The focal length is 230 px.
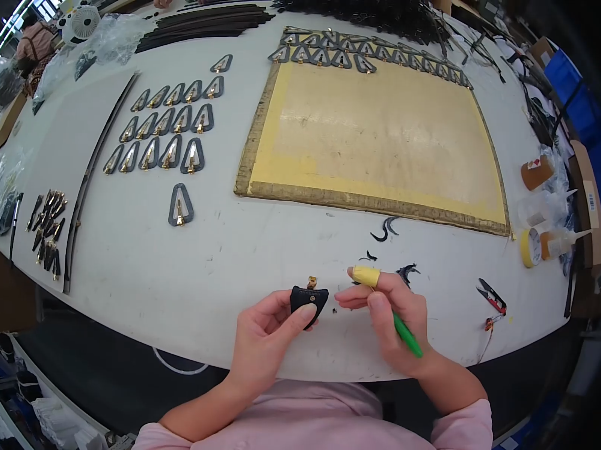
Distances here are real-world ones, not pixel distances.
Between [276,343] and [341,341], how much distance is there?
0.11 m

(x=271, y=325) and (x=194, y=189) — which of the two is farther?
(x=194, y=189)

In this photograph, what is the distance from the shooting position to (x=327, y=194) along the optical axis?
312 millimetres

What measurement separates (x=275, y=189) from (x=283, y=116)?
5.07 inches

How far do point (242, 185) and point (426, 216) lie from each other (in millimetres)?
275

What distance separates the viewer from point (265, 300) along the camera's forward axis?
0.23 meters

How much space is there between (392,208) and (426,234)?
0.230ft

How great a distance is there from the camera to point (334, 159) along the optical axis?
1.069ft

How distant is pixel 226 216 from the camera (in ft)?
1.02

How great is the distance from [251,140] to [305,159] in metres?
0.09

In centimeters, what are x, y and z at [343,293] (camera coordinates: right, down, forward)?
(4.8, 7.4, 24.3)

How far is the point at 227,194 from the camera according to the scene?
32.0cm

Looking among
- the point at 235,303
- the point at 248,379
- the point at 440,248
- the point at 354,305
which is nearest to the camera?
the point at 248,379

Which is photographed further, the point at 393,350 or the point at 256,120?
the point at 256,120

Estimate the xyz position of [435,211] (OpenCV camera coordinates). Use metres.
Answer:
(0.209, -0.021, 0.315)

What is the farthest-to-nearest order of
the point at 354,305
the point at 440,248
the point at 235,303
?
the point at 440,248
the point at 235,303
the point at 354,305

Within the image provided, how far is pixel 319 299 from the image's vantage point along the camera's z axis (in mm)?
236

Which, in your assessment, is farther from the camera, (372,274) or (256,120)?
(256,120)

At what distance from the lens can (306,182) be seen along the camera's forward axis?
0.32 metres

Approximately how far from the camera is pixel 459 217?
0.32 m

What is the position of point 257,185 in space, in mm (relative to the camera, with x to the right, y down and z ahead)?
(-59, -55, 311)

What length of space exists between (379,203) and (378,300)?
156 mm

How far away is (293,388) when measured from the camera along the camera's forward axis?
315 mm
